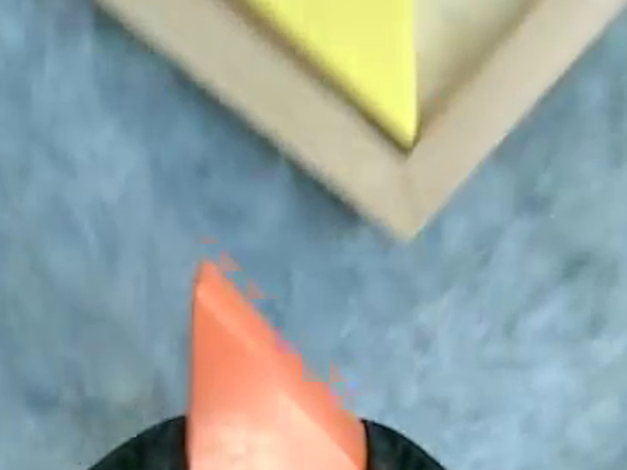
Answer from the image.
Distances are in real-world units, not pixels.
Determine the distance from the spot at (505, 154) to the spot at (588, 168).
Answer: Around 1.4 cm
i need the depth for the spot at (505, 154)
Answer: Around 13.3 cm
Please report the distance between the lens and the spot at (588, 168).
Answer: Around 13.4 cm
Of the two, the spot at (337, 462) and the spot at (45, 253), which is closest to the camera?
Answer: The spot at (337, 462)
